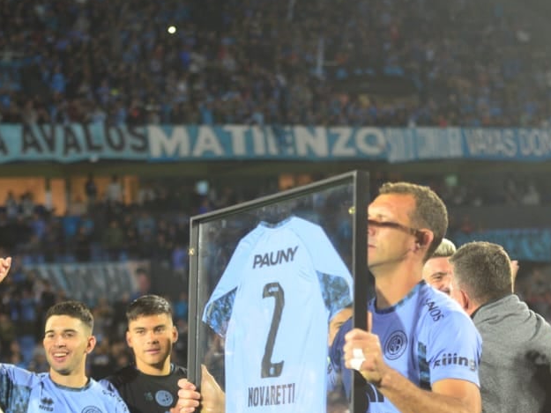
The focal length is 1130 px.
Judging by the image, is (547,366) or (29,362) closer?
(547,366)

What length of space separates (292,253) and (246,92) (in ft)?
88.1

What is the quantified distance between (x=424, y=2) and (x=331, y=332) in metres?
34.1

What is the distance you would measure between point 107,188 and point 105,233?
11.1ft

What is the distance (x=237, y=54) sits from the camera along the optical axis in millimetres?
31593

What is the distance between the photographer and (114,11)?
3176 centimetres

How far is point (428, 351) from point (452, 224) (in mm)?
26354

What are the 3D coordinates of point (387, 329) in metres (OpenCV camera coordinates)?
(0.36, 0.40, 3.61)

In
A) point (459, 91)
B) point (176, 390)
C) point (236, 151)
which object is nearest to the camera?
point (176, 390)

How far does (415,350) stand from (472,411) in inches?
11.2

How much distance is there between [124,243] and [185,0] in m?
9.82

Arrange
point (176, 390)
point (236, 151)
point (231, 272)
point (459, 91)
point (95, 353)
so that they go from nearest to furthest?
1. point (231, 272)
2. point (176, 390)
3. point (95, 353)
4. point (236, 151)
5. point (459, 91)

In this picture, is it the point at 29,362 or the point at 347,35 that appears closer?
the point at 29,362

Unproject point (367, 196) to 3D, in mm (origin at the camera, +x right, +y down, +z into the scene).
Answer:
(260, -28, 3199)

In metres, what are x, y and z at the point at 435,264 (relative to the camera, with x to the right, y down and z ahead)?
(0.83, 0.30, 5.81)

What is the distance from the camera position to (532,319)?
4.66m

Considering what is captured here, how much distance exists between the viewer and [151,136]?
26977mm

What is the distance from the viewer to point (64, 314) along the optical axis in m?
5.66

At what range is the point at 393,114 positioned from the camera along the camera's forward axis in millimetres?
30023

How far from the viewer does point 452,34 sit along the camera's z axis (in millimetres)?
35451

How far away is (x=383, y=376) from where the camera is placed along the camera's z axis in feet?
10.3

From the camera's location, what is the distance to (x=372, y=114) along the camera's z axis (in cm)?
2999

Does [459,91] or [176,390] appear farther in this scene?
[459,91]
